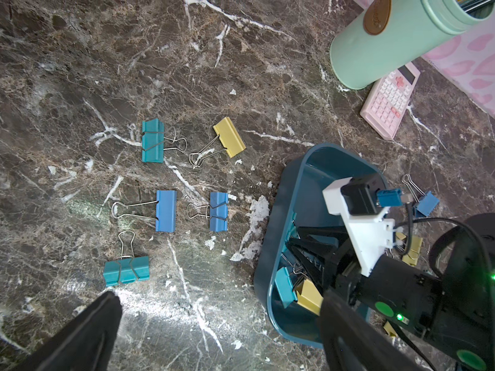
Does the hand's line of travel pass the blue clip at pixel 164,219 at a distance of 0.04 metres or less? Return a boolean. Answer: False
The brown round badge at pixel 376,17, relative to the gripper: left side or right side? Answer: Right
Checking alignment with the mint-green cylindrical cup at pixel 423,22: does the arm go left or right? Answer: Right
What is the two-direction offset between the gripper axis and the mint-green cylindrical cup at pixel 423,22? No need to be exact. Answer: Right: 0.26 metres, up: 0.14 metres
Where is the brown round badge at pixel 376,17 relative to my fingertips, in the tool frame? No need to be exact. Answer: Right: 0.23 metres, up: 0.15 metres, forward: 0.30 metres
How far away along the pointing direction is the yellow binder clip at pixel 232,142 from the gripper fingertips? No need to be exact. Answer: 0.23 metres
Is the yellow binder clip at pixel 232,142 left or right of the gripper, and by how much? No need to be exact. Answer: Right: 0.02 metres
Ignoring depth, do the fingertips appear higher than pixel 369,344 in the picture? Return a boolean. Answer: True
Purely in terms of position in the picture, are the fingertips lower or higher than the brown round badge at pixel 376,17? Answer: Lower
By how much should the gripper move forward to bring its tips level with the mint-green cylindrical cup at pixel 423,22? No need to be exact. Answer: 0.26 metres
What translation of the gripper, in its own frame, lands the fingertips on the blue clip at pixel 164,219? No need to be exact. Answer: Left: 0.07 metres, down: 0.07 metres, forward: 0.16 metres
